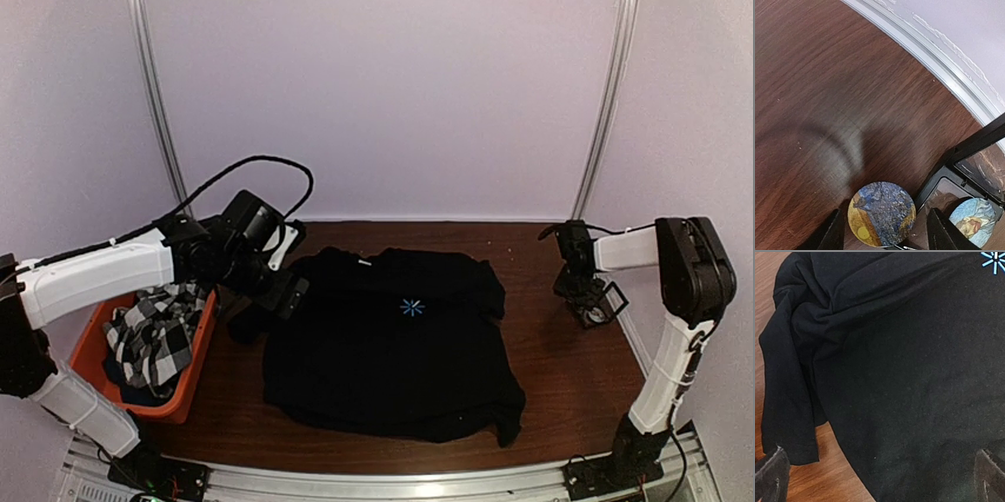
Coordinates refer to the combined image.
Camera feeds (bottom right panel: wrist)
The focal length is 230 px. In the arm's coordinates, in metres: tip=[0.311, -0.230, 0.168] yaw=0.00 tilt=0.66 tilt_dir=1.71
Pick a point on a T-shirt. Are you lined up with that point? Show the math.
T-shirt: pixel (940, 349)
Where the gripper would land if lowered vertically: (895, 425)
Error right in the image ≈ 0.053 m
Error up in the image ≈ 0.088 m
Image right, in the arm's axes = (cos(yaw), sin(yaw)) = (cos(0.00), sin(0.00)) = (1.000, 0.000)
Image up, in the arm's axes = (-sin(yaw), cos(yaw)) = (0.000, 1.000)
Move = error right · image right + error up · image up = 0.053 · (1.000, 0.000) + 0.088 · (0.000, 1.000) = (0.053, 0.088) m
Goal = tip + move = (0.311, -0.230) + (0.053, 0.088) = (0.364, -0.142) m
Length of the move = √(0.053² + 0.088²) = 0.103 m
Lined up (within 0.02 m)? 0.103 ≥ 0.02, so no
